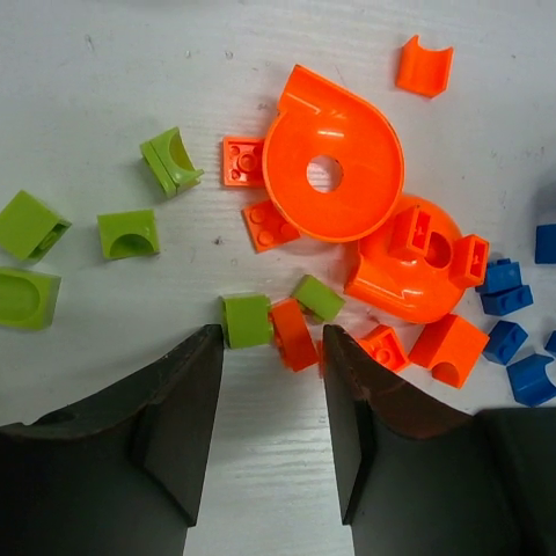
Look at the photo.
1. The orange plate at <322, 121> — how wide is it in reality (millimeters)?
47
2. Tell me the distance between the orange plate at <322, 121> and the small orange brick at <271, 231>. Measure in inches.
1.6
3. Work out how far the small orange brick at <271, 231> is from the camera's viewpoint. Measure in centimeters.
15.5
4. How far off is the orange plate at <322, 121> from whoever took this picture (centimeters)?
14.6
